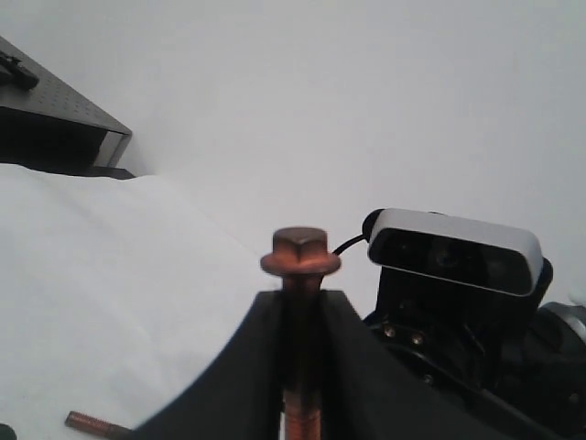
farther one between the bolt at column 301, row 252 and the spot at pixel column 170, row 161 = The spot at pixel column 170, row 161
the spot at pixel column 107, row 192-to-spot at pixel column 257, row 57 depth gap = 4.0 inches
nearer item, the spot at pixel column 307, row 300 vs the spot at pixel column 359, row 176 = The spot at pixel column 307, row 300
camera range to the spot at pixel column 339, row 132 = 29.2 inches
